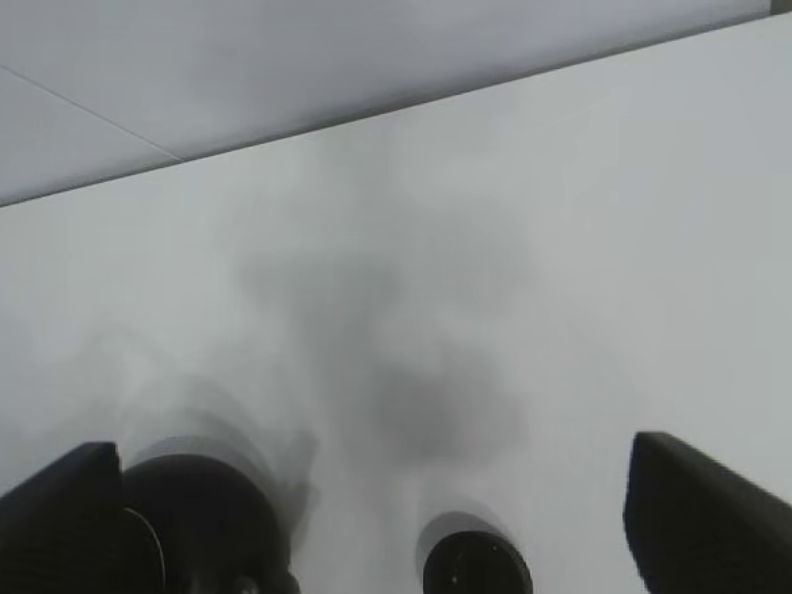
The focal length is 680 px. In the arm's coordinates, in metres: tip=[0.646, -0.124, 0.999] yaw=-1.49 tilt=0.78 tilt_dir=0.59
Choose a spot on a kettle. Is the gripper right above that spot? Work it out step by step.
Kettle: at (202, 541)
Spot straight below the gripper: (560, 499)
Gap right in the image ≈ -0.152 m
Gap up in the image ≈ -0.020 m
Image right, in the arm's axes = (cos(yaw), sin(yaw)) = (cos(-1.49), sin(-1.49)) = (0.081, -0.997)
Image up, in the arm's axes = (-sin(yaw), cos(yaw)) = (0.997, 0.081)
Move = gap right × image right + gap up × image up = -0.152 × (0.081, -0.997) + (-0.020) × (0.997, 0.081) = (-0.032, 0.150) m
Target = tip + move = (0.646, -0.124) + (-0.032, 0.150) = (0.614, 0.026) m
Distance to move = √((-0.032)² + 0.150²) = 0.153 m
Lined up (within 0.02 m)? 0.153 ≥ 0.02, so no
